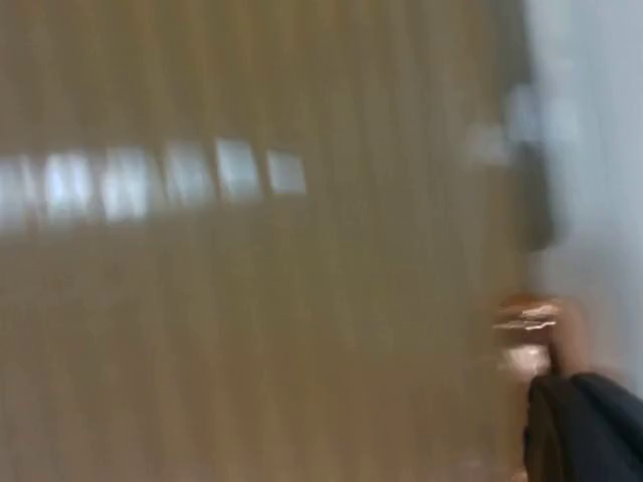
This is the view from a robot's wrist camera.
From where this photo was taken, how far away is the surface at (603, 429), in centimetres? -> 10.1
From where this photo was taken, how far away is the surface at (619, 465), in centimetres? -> 8.7
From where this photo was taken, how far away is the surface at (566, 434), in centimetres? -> 9.4
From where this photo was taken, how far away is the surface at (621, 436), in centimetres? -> 9.9
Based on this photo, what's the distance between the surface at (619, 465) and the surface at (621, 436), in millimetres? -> 14
